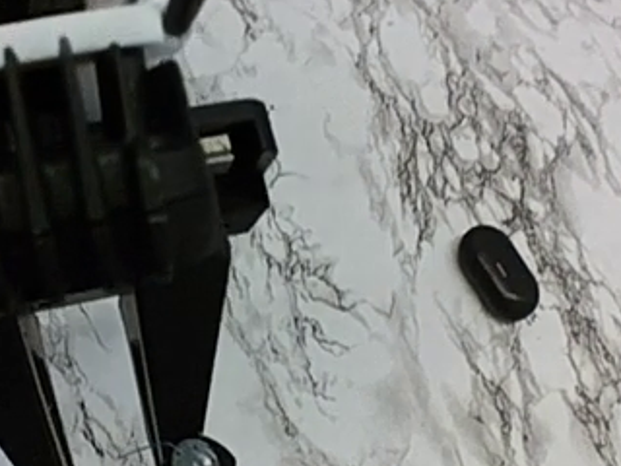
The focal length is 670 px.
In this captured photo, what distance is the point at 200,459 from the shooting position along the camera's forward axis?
0.137m

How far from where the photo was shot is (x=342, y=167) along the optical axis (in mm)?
437

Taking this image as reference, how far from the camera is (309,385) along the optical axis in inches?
14.27

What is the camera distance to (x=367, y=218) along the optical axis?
1.396ft

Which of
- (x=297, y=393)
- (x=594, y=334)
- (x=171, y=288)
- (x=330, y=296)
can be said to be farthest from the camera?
(x=594, y=334)

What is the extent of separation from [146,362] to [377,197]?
1.028ft

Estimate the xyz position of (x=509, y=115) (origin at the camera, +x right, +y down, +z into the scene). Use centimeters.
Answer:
(15.9, -9.2, 51.3)

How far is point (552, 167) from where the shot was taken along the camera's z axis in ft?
1.648

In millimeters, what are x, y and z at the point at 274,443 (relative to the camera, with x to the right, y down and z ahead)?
(-17, 111, 341)

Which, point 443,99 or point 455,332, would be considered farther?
point 443,99

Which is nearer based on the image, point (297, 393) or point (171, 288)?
point (171, 288)

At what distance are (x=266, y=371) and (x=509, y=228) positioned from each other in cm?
20.7

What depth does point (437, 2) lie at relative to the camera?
1.816 ft

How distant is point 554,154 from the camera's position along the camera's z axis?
0.510m

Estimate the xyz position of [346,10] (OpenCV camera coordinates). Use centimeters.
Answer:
(3.1, -17.5, 51.2)

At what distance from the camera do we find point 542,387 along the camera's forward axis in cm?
40.9

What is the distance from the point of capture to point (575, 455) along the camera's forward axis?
395 mm

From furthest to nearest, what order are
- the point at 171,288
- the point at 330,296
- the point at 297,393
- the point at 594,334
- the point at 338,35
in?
the point at 338,35, the point at 594,334, the point at 330,296, the point at 297,393, the point at 171,288

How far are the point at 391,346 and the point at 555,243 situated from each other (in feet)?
0.540

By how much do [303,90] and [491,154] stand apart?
0.148 meters

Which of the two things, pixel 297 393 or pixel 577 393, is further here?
pixel 577 393

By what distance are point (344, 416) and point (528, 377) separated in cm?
13.1

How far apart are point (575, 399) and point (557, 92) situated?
0.881 feet
